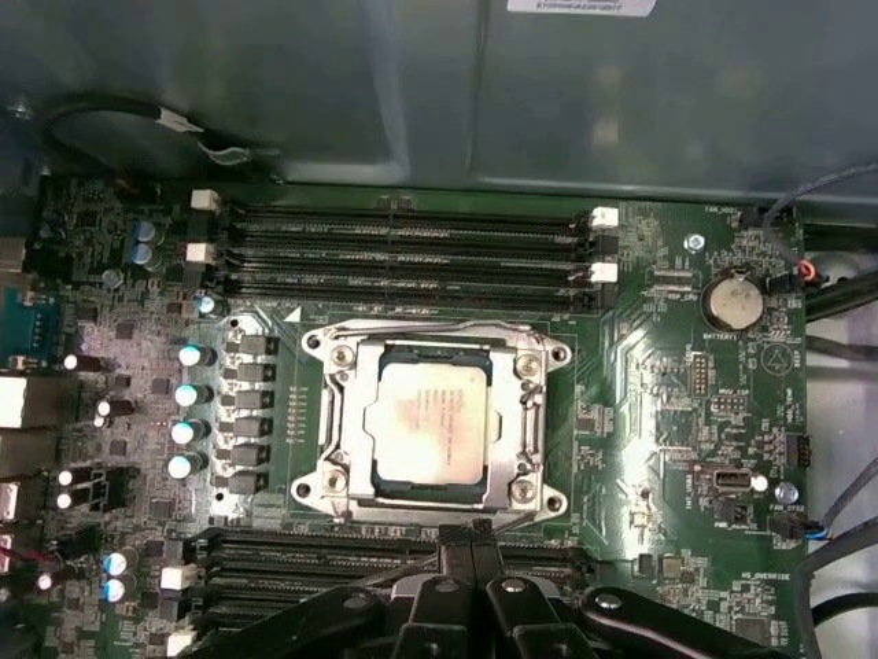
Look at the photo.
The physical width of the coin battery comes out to 0.022 m.
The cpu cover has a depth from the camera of 0.201 m.
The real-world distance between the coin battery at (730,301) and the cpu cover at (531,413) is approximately 0.087 m.
